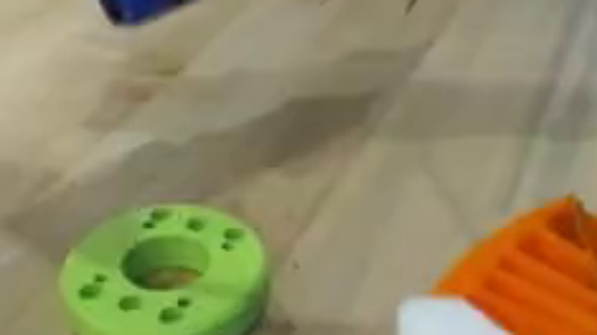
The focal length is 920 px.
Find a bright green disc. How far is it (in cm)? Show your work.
Pixel: (166, 275)
Edges: (59, 284), (268, 284)
Size in the image = 268 - 59 = 209 px
Actual size: about 8.7 cm
Distance from the camera = focal length * actual size / size in the image = 920 * 8.7 / 209 = 38.3 cm
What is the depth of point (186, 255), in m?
0.420
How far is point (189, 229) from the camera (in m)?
0.421
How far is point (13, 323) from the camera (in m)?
0.399
